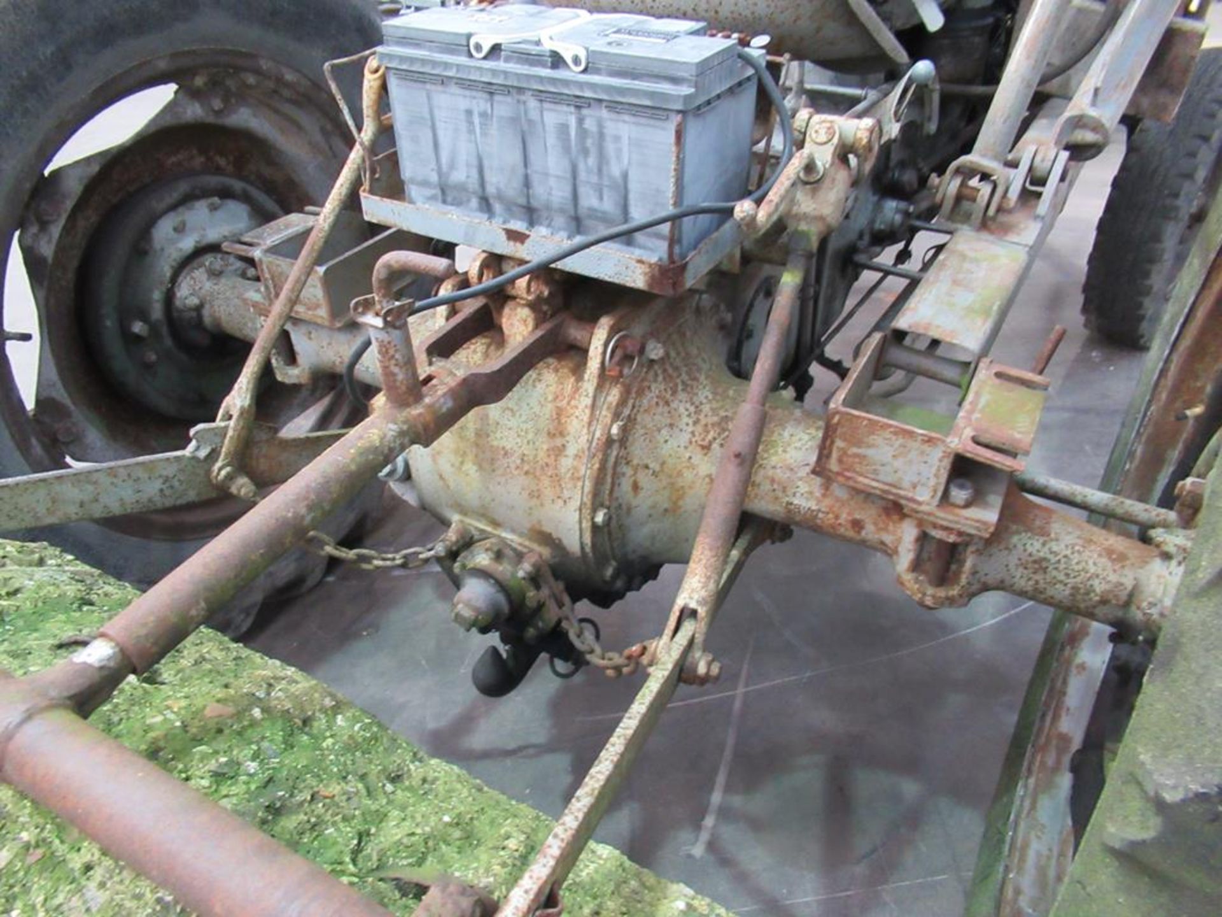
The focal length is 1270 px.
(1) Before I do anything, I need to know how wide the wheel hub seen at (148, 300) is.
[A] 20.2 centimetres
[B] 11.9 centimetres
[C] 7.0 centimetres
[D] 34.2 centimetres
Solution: [D]
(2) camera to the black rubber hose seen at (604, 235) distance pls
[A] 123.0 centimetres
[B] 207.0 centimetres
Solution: [A]
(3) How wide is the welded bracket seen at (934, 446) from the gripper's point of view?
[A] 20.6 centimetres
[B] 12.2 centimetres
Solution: [A]
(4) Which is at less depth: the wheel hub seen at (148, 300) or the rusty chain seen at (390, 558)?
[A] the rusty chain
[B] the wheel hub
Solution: [A]
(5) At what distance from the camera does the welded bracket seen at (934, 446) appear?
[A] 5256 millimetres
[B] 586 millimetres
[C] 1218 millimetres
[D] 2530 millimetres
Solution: [C]
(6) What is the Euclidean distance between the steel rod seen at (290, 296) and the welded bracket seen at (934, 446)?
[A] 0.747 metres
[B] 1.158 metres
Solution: [A]
